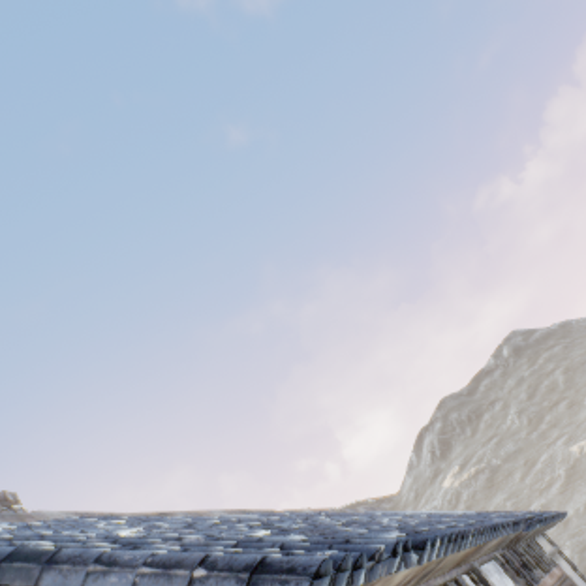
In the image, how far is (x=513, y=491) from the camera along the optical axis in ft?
238

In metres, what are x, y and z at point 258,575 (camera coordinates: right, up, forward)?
(-0.11, -0.98, 2.00)

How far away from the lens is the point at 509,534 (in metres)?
5.92

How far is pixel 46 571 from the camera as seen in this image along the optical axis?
2.44m

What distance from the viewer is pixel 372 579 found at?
7.90 ft

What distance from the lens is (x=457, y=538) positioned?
11.9ft

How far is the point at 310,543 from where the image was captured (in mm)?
2750

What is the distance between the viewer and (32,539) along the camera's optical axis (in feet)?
10.9

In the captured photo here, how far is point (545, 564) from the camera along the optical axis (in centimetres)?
912

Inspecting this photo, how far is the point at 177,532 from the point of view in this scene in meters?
4.00
